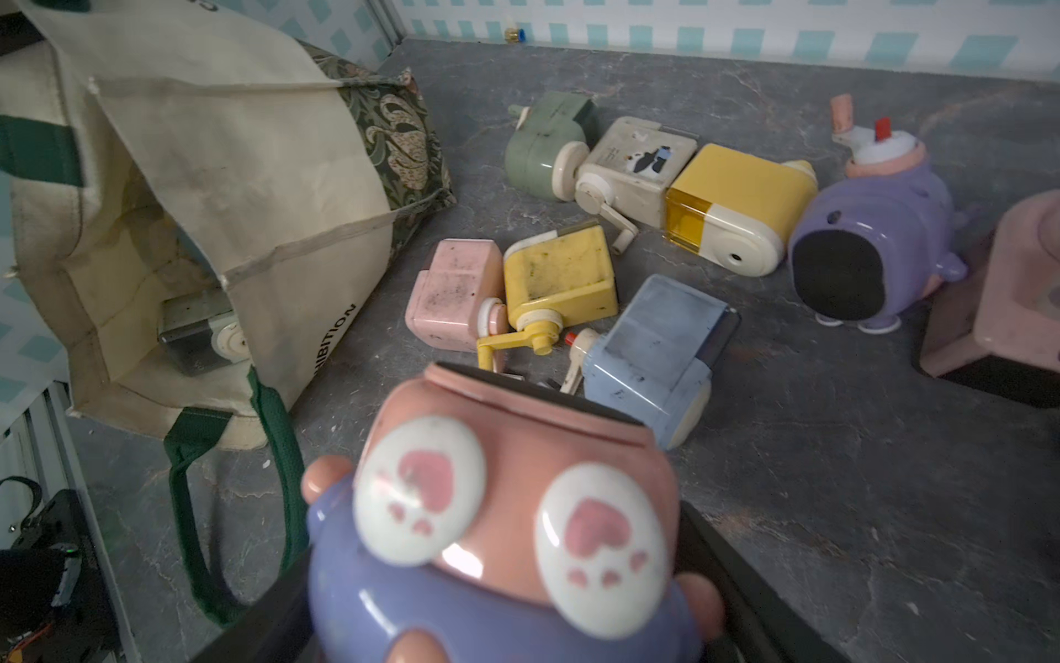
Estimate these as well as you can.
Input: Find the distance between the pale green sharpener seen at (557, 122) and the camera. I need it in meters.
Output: 0.342
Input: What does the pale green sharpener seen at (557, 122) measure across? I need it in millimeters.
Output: 78
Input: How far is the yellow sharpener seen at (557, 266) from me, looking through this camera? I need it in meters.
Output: 0.284
